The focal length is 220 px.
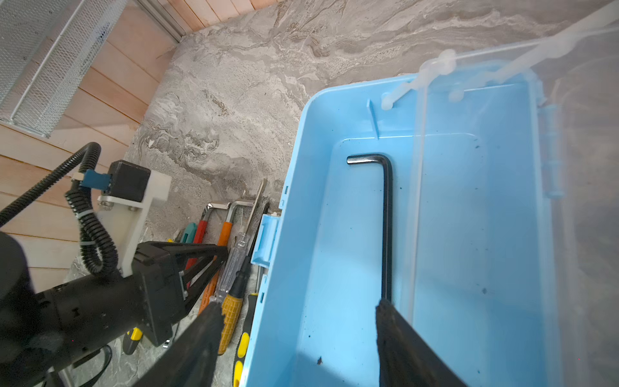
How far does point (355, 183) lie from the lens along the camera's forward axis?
0.228 meters

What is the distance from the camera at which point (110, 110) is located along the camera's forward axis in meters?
0.554

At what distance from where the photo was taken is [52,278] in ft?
1.697

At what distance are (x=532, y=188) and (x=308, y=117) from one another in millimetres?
154

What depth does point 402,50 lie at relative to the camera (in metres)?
0.257

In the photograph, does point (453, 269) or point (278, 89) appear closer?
point (453, 269)

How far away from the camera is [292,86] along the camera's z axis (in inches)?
12.80

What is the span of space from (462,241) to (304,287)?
0.457ft

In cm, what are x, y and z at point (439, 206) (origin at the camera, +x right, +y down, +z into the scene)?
(12.6, 1.4, 18.6)

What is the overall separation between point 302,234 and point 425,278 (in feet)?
0.351

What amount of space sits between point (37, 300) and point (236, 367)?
0.159 m

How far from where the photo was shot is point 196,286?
0.229 metres

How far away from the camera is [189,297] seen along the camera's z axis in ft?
0.716

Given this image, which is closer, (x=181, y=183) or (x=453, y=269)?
(x=453, y=269)

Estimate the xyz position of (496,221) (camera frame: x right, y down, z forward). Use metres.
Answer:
(0.154, 0.022, 0.164)

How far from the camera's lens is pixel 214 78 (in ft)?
1.448

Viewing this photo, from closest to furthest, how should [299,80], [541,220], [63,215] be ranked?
1. [541,220]
2. [299,80]
3. [63,215]
